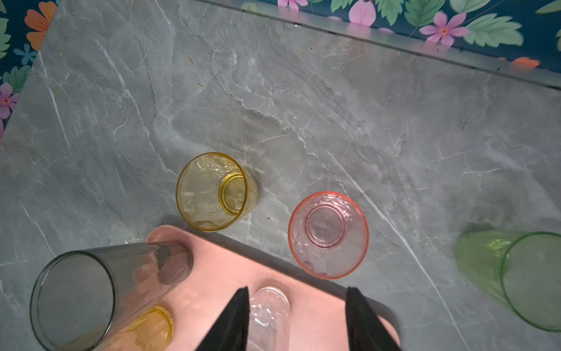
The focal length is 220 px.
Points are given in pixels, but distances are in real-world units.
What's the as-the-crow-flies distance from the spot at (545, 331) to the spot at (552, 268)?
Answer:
About 4.5 in.
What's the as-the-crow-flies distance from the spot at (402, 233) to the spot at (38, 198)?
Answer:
About 23.1 in.
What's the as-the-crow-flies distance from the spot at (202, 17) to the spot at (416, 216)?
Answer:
About 18.1 in.
